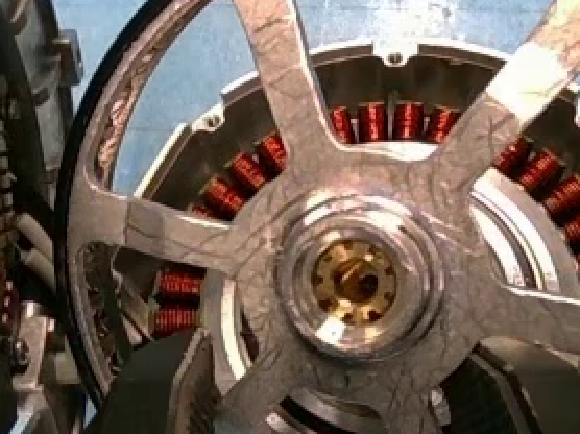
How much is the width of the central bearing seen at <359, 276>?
~1.7cm.
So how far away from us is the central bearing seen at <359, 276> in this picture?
~9.2cm.
